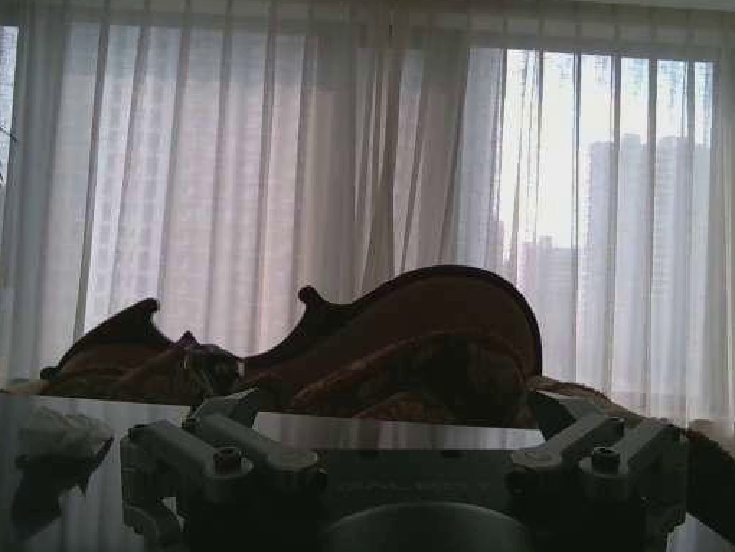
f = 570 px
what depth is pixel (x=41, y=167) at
2.543 m

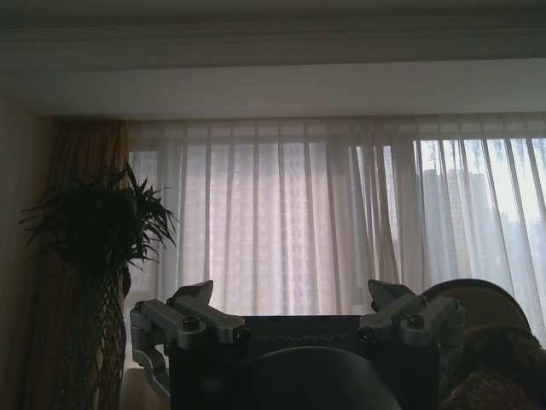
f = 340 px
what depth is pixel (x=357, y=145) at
2.643 m

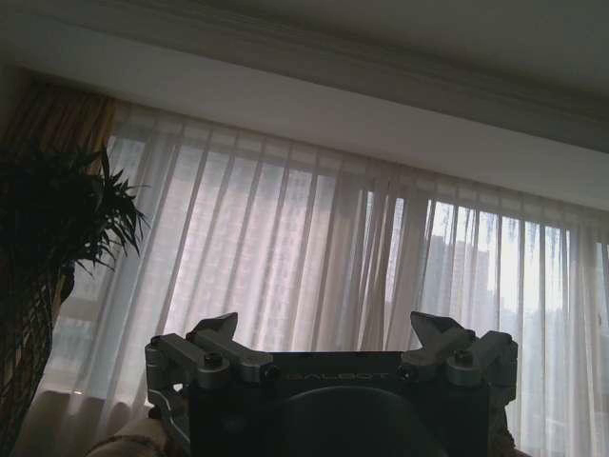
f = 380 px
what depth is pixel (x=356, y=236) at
2.579 m

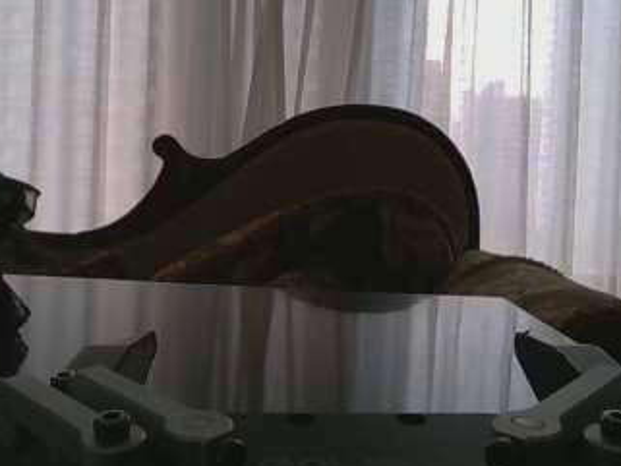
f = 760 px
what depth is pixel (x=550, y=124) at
2.549 m

